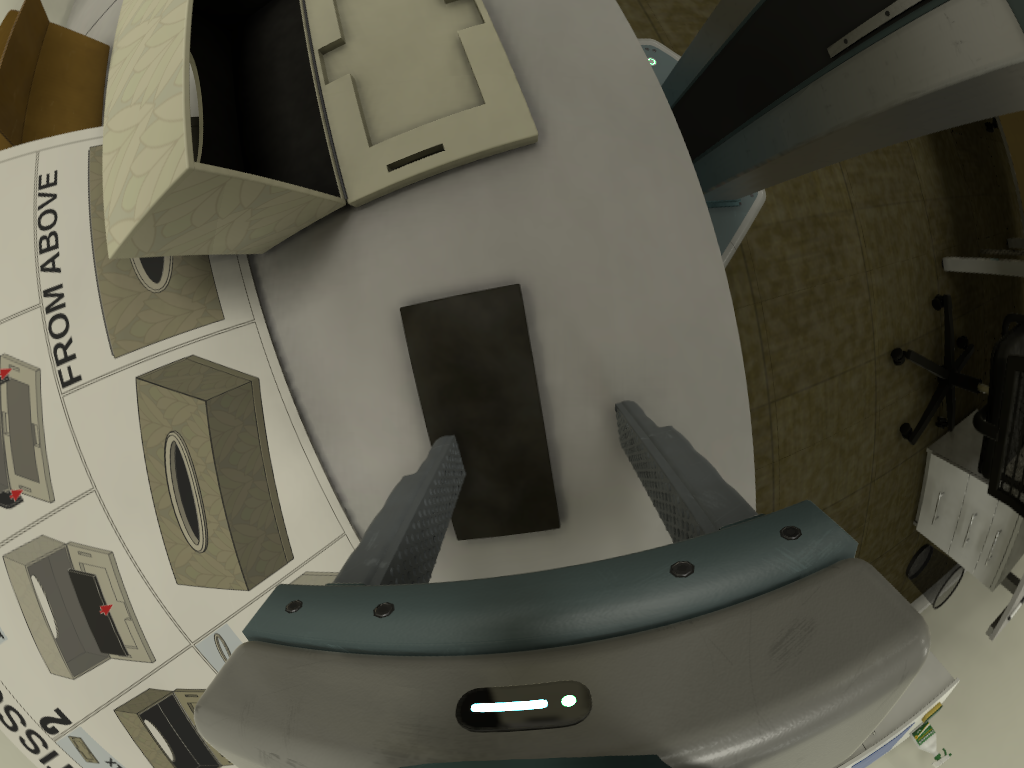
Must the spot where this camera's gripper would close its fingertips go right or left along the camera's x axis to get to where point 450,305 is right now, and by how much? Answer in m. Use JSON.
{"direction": "left", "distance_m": 0.046}

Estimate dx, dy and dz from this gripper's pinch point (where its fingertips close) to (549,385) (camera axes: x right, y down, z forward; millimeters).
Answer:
(7, -29, 15)

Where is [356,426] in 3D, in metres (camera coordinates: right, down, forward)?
(-0.097, 0.026, 0.232)

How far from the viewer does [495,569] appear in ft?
0.828

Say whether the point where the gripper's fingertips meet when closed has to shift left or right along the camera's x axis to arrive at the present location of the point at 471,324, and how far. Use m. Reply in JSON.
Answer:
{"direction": "left", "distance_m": 0.035}

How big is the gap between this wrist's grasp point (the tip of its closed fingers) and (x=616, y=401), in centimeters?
5.3

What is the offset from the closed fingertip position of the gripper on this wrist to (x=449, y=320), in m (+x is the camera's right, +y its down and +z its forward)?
(-0.047, -0.064, 0.001)

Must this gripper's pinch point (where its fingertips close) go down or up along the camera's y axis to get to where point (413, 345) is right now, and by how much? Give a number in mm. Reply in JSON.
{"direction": "up", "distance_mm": 51}

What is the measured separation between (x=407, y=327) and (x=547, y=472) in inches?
4.50

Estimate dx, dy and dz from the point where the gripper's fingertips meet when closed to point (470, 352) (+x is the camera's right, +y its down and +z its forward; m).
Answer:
(-0.036, -0.047, 0.005)

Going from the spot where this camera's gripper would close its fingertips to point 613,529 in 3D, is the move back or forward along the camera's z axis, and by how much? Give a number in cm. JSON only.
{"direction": "forward", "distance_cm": 3.6}

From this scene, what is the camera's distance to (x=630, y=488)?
0.768ft

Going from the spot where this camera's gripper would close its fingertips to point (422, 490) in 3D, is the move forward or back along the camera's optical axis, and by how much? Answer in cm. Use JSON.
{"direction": "back", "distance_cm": 5.9}

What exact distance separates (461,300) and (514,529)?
141 mm

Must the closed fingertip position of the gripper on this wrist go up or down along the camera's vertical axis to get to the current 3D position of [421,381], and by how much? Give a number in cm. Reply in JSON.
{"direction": "up", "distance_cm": 3.1}

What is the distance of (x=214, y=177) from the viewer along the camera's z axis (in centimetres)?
9.9

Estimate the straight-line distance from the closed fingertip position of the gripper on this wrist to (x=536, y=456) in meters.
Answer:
0.021

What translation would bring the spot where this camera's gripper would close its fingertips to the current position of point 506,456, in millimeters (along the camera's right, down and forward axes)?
(-17, 12, 18)

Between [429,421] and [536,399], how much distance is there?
6.2 centimetres

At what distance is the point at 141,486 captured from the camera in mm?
137
